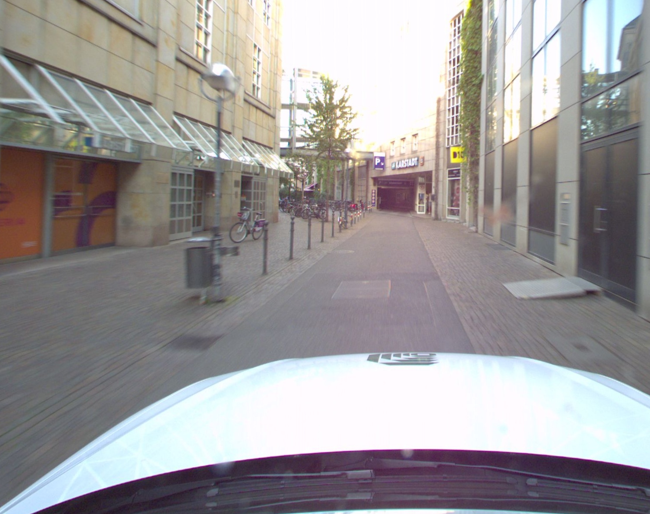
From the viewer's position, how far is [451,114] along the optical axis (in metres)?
24.3

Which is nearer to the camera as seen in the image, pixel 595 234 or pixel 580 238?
pixel 595 234

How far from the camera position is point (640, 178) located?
4.61m

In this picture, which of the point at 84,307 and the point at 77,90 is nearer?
the point at 84,307

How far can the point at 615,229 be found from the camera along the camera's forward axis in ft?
17.7

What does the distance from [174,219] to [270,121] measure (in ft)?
30.7

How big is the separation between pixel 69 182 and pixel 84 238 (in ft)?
4.62

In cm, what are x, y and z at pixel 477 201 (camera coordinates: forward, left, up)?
(1700, -651, 230)

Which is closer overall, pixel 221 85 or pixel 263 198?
pixel 221 85

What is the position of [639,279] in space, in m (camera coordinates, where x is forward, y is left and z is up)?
(4.75, -3.90, -0.31)

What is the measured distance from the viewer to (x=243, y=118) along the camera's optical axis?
1789 centimetres

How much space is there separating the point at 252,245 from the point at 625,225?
10.2m

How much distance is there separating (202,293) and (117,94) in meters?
6.43

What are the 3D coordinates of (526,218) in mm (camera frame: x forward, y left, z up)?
(9676, -4960, 888)

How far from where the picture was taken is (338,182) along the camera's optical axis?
55.8 m

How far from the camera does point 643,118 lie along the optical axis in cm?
447

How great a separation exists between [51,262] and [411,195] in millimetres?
36988

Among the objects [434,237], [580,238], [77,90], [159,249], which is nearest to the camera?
[580,238]

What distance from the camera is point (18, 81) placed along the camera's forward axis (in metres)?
7.80

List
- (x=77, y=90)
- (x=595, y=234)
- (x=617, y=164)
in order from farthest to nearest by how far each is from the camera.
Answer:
1. (x=77, y=90)
2. (x=595, y=234)
3. (x=617, y=164)

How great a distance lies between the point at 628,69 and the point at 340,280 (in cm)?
570

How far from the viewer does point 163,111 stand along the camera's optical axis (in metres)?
12.3

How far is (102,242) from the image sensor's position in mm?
12320
